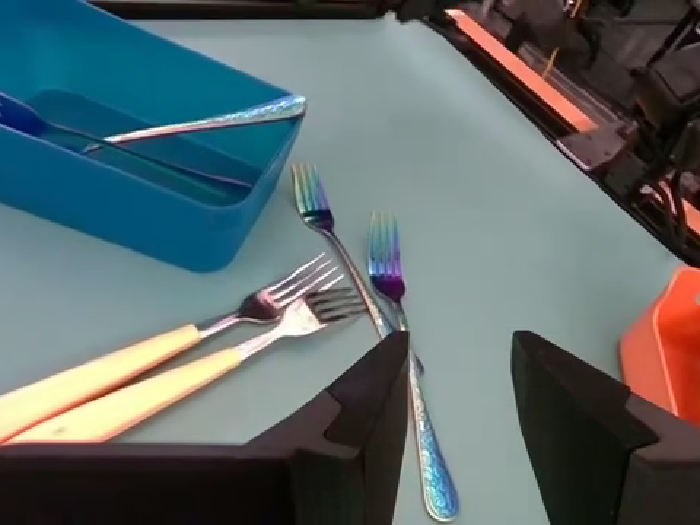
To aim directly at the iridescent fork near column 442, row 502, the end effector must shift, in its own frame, down.
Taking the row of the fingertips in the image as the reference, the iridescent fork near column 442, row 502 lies below it.
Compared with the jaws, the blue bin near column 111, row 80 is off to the left.
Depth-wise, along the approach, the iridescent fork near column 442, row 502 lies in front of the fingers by 98 mm.
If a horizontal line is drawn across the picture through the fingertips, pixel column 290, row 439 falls below it.
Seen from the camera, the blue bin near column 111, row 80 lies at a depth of 330 mm.
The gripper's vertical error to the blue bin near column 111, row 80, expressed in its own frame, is 66 mm up.
